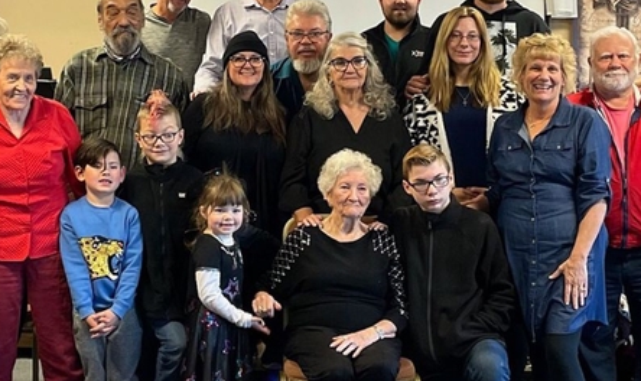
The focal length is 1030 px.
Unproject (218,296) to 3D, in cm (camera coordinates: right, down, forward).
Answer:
(-34, 35, 338)

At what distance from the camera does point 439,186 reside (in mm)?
3428

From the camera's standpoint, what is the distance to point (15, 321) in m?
3.44

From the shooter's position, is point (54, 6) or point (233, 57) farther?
point (54, 6)

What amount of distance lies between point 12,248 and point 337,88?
4.22ft

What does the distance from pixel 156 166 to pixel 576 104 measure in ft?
4.88

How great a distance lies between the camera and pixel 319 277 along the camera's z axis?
3.45 metres

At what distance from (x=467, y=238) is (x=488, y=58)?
731 millimetres

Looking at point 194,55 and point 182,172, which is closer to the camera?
point 182,172

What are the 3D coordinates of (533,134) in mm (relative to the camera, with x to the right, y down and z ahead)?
(706, -186, 3524)

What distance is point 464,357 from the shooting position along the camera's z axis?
3423 millimetres

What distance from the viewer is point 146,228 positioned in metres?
3.56

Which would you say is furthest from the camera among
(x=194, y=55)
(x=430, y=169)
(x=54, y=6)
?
(x=54, y=6)

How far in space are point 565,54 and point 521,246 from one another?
66cm

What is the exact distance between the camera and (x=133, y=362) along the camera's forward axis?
3.49m

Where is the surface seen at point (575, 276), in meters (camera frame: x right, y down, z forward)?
(0.82, 0.28, 3.44)

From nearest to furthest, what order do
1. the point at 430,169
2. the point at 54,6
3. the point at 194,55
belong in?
the point at 430,169, the point at 194,55, the point at 54,6

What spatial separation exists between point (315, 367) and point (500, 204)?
0.88 metres

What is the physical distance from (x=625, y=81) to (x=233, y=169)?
143cm

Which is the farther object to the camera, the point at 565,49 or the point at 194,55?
the point at 194,55

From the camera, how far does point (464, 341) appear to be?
3.42 meters

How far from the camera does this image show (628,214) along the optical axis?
149 inches

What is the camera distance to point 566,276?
3451mm
